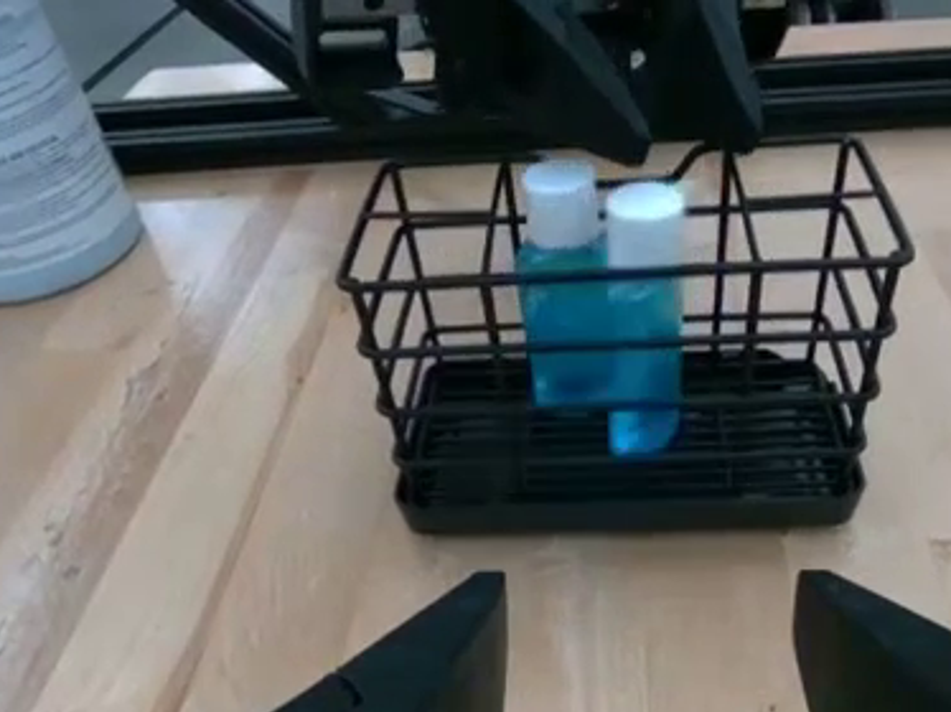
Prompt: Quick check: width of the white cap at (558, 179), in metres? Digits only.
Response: 0.020

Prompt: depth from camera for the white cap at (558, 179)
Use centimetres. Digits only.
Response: 24.1

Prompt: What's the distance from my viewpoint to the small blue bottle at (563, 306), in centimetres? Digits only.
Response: 24.0

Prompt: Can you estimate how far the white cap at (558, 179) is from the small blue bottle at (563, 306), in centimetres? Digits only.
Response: 3.8

